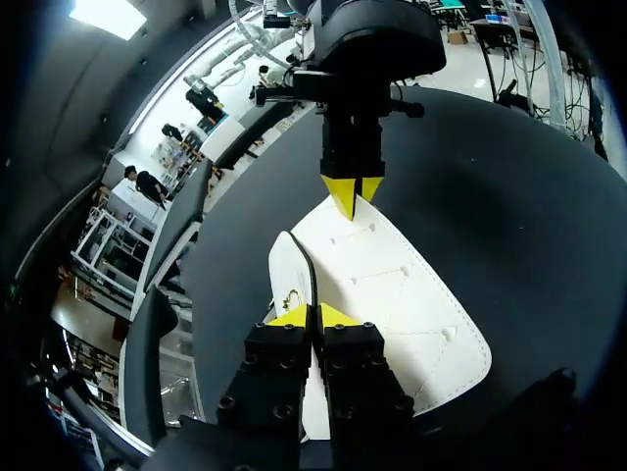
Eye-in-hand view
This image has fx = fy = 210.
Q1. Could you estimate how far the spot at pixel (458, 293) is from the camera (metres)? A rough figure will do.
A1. 0.14 m

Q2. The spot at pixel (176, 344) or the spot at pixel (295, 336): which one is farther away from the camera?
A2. the spot at pixel (176, 344)

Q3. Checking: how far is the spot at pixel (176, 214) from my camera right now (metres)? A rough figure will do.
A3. 1.29 m

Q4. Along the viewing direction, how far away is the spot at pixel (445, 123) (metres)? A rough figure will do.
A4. 0.24 m

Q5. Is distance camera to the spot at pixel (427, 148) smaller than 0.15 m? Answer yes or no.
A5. no

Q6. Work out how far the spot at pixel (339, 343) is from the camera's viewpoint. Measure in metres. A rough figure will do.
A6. 0.08 m

